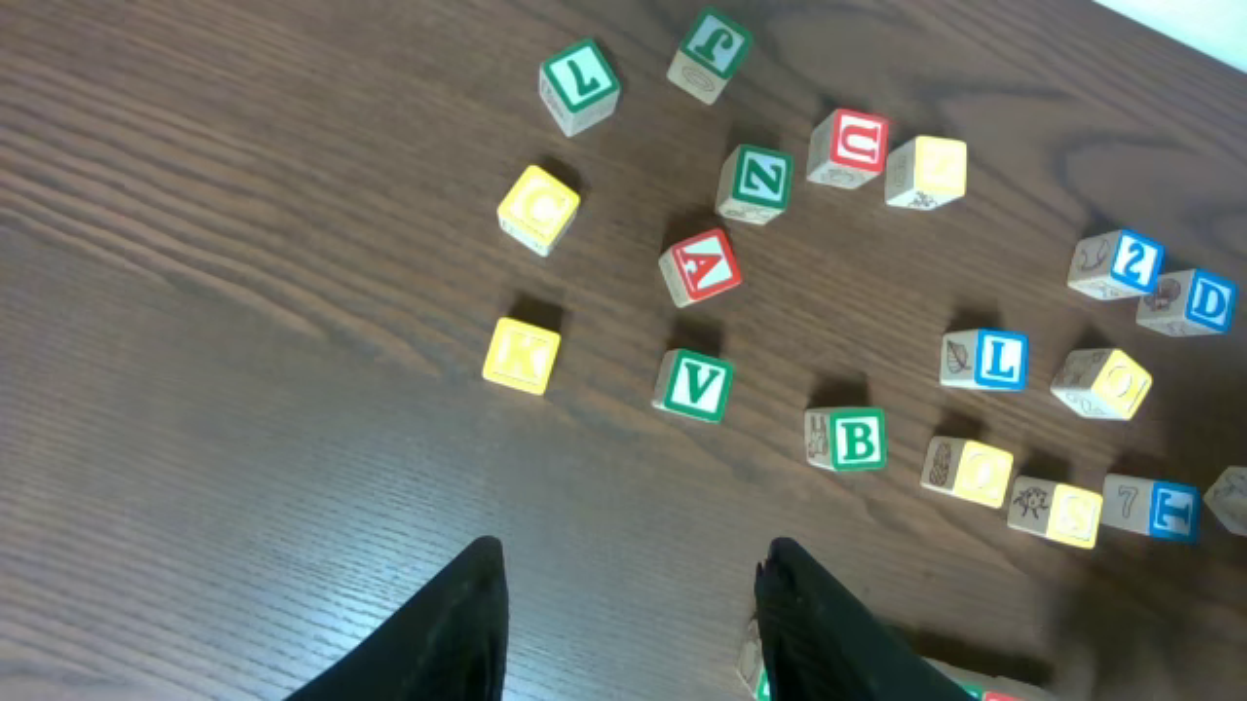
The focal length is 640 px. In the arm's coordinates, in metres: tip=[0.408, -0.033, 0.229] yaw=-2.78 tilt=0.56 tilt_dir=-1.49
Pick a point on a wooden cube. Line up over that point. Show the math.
Wooden cube: pixel (1101, 382)
Spot straight below the gripper: (545, 452)
Offset right in the picture: about 0.300 m
Offset up in the picture: about 0.038 m
Picture right, in the arm's axes = (cos(yaw), sin(yaw)) = (cos(-2.78), sin(-2.78)) = (-0.935, -0.354)
Picture up, in the arm's axes = (-sin(yaw), cos(yaw)) = (0.354, -0.935)
Move = offset right * picture right + offset up * picture up = 0.300 * (-0.935, -0.354) + 0.038 * (0.354, -0.935) = (-0.267, -0.142) m
New position = tip + move = (0.408, -0.033) + (-0.267, -0.142) = (0.141, -0.175) m
Length of the move = sqrt((-0.267)^2 + (-0.142)^2) = 0.302 m
Lined up before moving (within 0.02 m)? 0.302 >= 0.02, so no
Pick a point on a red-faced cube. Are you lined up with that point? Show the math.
Red-faced cube: pixel (846, 158)
Spot straight below the gripper: (545, 452)
Offset right in the picture: about 0.150 m
Offset up in the picture: about 0.153 m
Picture right, in the arm's axes = (cos(yaw), sin(yaw)) = (cos(-2.78), sin(-2.78)) = (-0.935, -0.354)
Picture up, in the arm's axes = (-sin(yaw), cos(yaw)) = (0.354, -0.935)
Move = offset right * picture right + offset up * picture up = 0.150 * (-0.935, -0.354) + 0.153 * (0.354, -0.935) = (-0.086, -0.196) m
New position = tip + move = (0.408, -0.033) + (-0.086, -0.196) = (0.322, -0.229) m
Length of the move = sqrt((-0.086)^2 + (-0.196)^2) = 0.214 m
Lined up (within 0.02 m)? 0.214 >= 0.02, so no
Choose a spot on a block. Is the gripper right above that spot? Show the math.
Block: pixel (1189, 310)
Spot straight below the gripper: (545, 452)
Offset right in the picture: about 0.358 m
Offset up in the picture: about 0.081 m
Picture right, in the arm's axes = (cos(yaw), sin(yaw)) = (cos(-2.78), sin(-2.78)) = (-0.935, -0.354)
Picture up, in the arm's axes = (-sin(yaw), cos(yaw)) = (0.354, -0.935)
Move = offset right * picture right + offset up * picture up = 0.358 * (-0.935, -0.354) + 0.081 * (0.354, -0.935) = (-0.306, -0.202) m
New position = tip + move = (0.408, -0.033) + (-0.306, -0.202) = (0.102, -0.235) m
Length of the move = sqrt((-0.306)^2 + (-0.202)^2) = 0.367 m
Lined up (within 0.02 m)? 0.367 >= 0.02, so no
